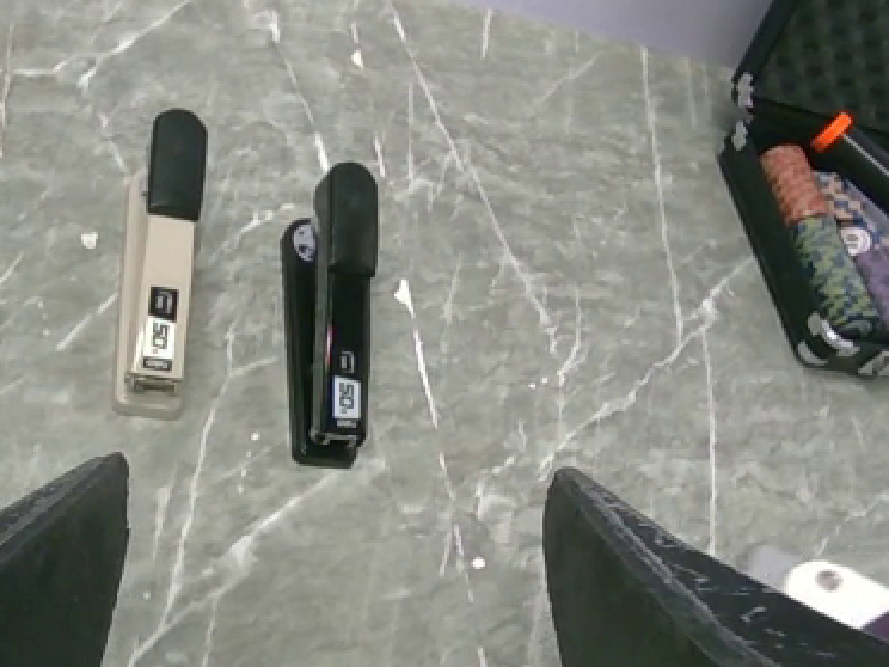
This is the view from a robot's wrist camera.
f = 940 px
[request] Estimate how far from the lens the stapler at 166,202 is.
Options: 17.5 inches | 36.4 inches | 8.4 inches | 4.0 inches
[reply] 17.5 inches
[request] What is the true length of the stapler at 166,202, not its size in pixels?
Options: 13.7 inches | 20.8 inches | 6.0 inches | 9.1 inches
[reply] 6.0 inches
